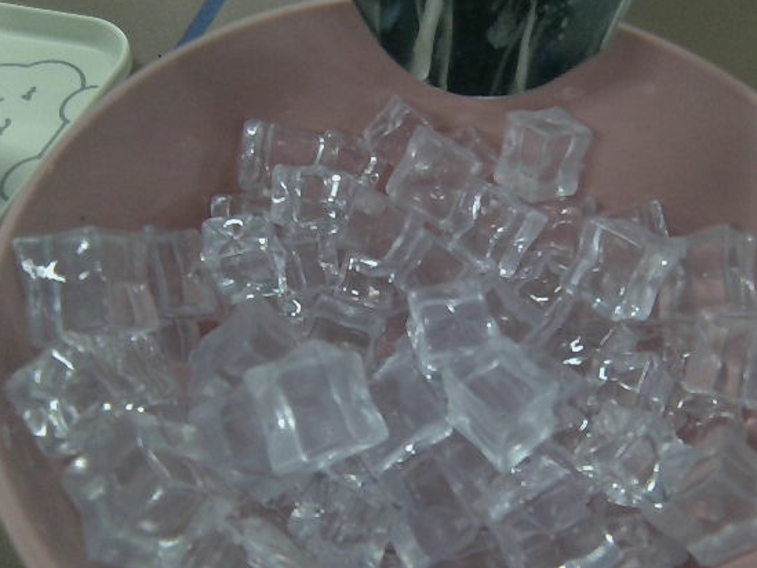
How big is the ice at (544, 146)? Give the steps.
True size ≈ 3.1 cm
Opposite edges: (531, 200), (554, 106)
Size in pixels = √((554 − 531)² + (200 − 106)²) = 97 px
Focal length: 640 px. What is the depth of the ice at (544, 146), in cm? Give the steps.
Depth = focal length × true size / size in pixels = 640 × 3.1 / 97 = 20.5 cm
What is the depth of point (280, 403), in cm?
14.2
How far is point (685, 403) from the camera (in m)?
0.167
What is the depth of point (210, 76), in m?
0.182
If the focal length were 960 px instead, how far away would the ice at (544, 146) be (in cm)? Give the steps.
Depth = focal length × true size / size in pixels = 960 × 3.1 / 97 = 30.7 cm
